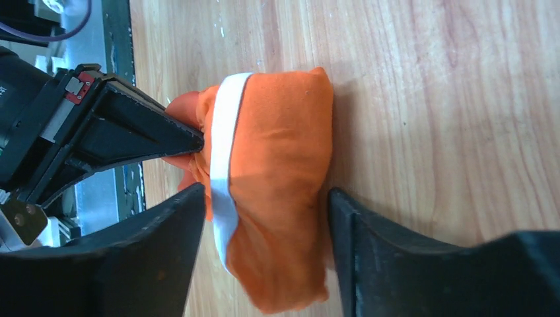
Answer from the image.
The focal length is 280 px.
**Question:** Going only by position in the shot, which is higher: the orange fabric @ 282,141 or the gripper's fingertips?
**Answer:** the orange fabric @ 282,141

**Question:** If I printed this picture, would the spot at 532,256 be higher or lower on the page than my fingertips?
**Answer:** lower

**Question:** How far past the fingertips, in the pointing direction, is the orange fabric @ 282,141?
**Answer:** 11 mm

